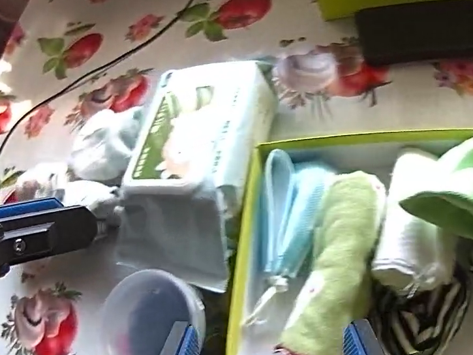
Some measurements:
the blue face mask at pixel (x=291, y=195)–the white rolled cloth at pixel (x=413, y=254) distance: 3.6in
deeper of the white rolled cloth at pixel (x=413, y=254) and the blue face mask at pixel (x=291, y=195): the blue face mask
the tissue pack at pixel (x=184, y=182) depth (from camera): 9.6in
